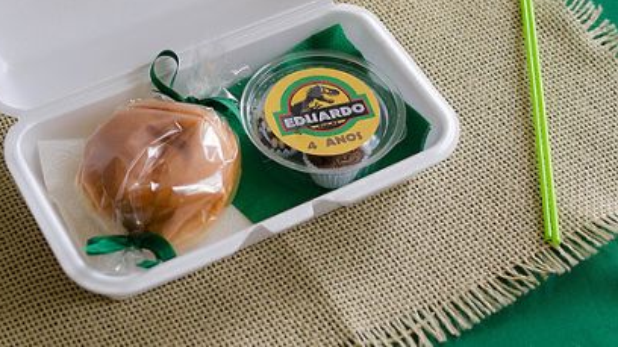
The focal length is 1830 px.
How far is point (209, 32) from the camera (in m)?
0.819
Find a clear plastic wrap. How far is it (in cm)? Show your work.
Pixel: (161, 168)
Edge pixels: (78, 178), (240, 161)
Size in pixels = sqrt((240 - 78)^2 + (178 - 161)^2) = 163 px
Real size: about 6.8 cm
Depth = focal length * real size / size in pixels = 1830 * 6.8 / 163 = 76.3 cm
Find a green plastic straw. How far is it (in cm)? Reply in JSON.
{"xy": [536, 88], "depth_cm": 84.5}
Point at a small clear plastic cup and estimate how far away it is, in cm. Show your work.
Pixel: (323, 115)
Edge pixels: (241, 100), (405, 131)
Size in pixels = sqrt((405 - 241)^2 + (131 - 100)^2) = 167 px
Real size: about 7.2 cm
Depth = focal length * real size / size in pixels = 1830 * 7.2 / 167 = 78.9 cm
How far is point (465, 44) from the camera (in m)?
0.871
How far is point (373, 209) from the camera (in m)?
0.800
